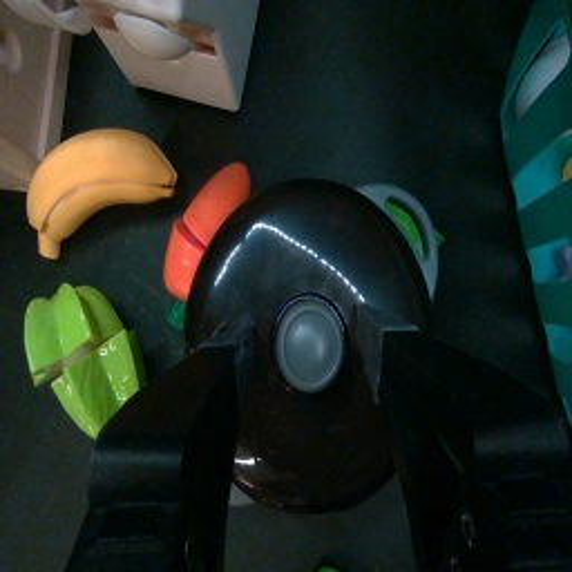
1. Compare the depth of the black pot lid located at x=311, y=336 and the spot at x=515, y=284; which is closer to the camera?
black pot lid located at x=311, y=336
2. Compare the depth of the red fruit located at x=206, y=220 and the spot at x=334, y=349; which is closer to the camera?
spot at x=334, y=349
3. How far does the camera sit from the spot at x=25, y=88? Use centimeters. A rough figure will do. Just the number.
21
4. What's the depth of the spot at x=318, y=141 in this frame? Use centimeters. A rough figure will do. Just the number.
24
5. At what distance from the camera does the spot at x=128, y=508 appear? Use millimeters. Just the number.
70
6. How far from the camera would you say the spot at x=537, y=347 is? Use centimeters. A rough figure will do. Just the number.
22
